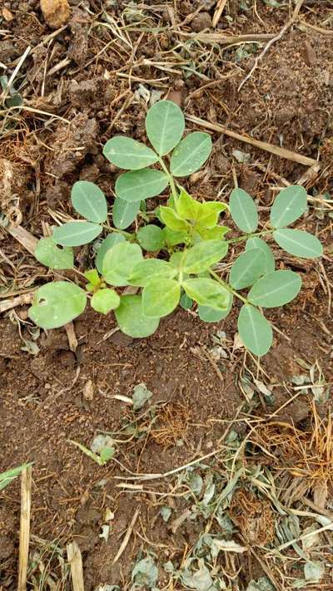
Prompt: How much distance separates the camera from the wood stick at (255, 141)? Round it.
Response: 23 in

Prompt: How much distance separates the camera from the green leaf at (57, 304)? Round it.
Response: 21 in

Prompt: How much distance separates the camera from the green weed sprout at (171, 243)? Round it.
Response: 22 in

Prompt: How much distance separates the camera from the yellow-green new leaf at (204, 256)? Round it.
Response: 19 in

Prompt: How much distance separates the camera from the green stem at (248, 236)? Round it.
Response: 21 in

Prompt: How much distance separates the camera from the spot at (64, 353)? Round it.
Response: 22 in

